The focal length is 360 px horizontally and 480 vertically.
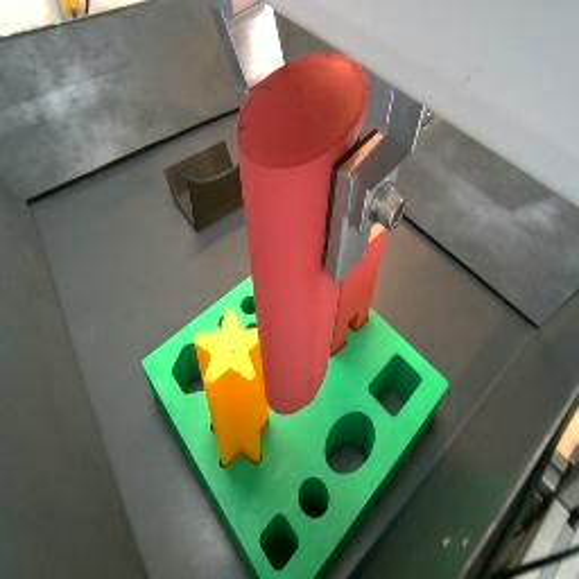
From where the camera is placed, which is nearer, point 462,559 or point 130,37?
point 462,559

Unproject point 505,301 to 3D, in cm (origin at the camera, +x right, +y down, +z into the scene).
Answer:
(30.8, 1.0, 48.6)

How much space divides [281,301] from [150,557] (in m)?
0.278

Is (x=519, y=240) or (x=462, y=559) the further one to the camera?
(x=519, y=240)

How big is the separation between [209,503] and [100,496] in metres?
0.102

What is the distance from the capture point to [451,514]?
25.4cm

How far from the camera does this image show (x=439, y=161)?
55.8cm

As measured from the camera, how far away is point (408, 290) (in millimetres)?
498

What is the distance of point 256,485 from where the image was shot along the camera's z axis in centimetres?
30.9

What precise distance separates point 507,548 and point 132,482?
0.390 m

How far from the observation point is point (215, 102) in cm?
75.0

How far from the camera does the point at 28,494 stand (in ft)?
0.945

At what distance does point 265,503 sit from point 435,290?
13.06 inches

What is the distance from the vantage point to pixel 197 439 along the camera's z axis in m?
0.330

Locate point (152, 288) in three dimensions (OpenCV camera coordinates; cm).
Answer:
(-18.4, -0.4, 50.0)

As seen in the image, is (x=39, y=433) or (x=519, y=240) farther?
(x=519, y=240)

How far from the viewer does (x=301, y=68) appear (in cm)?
13.2
